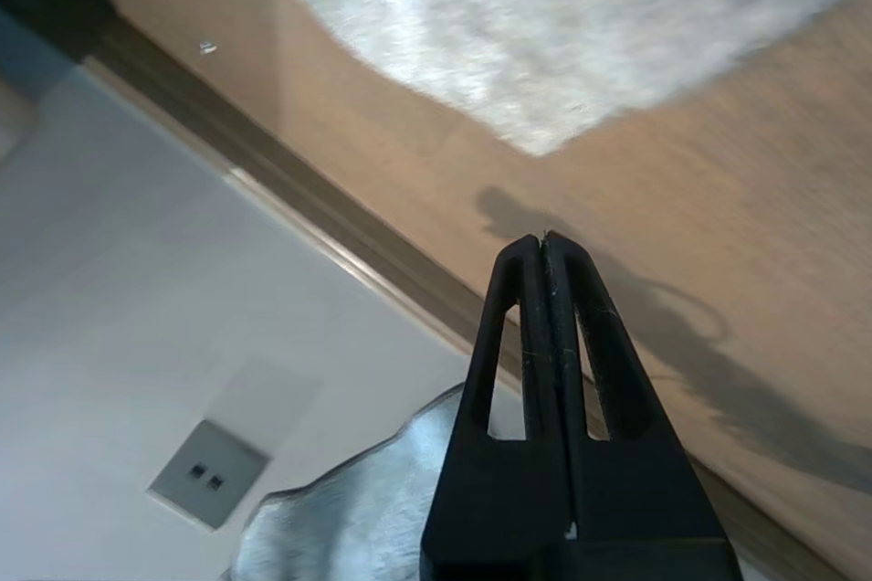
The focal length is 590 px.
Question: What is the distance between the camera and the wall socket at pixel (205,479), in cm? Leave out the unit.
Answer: 64.3

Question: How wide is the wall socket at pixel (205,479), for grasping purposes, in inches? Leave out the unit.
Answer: 3.4

